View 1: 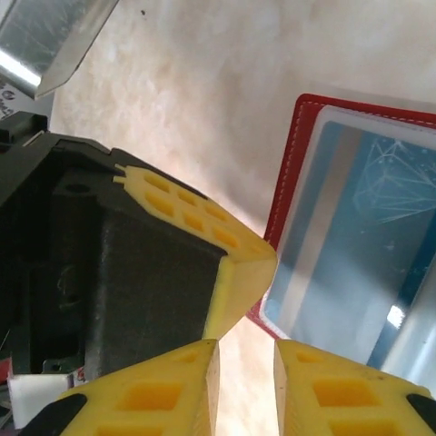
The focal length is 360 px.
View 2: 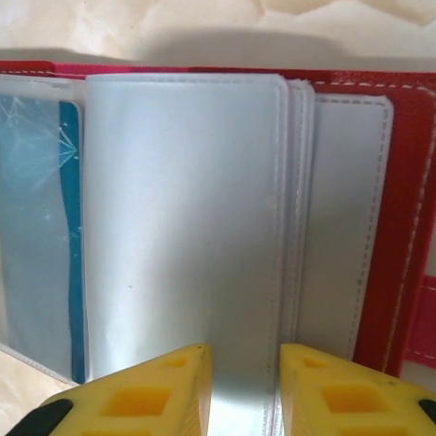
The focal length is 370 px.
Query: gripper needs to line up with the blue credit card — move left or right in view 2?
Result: left
